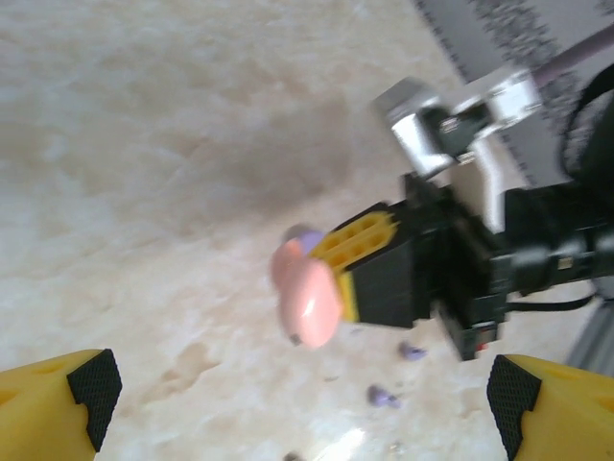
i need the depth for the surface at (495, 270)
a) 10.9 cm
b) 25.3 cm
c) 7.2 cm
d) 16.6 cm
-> d) 16.6 cm
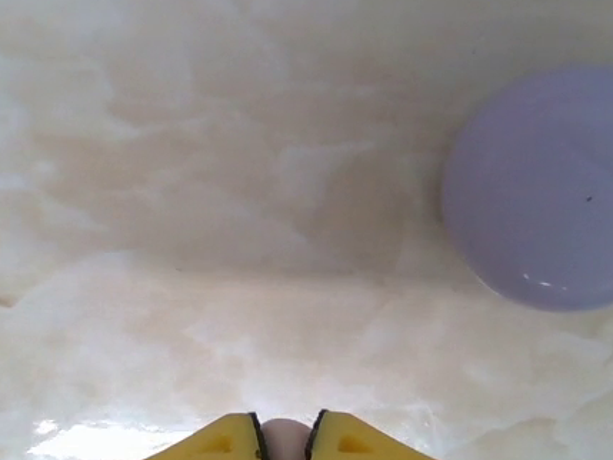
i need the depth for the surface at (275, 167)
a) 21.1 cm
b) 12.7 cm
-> b) 12.7 cm
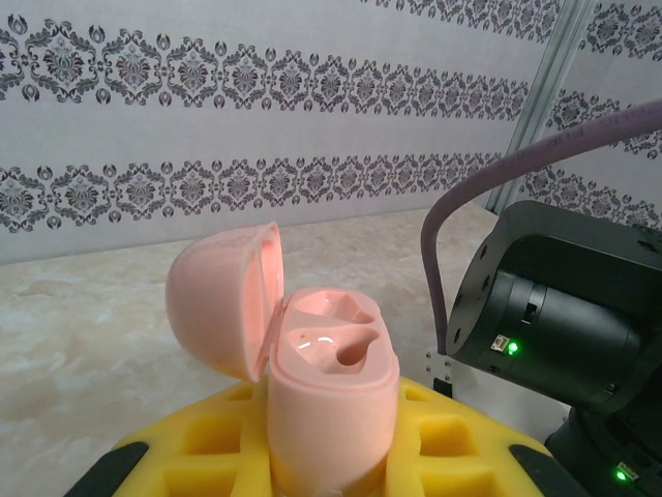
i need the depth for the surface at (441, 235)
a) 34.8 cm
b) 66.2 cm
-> b) 66.2 cm
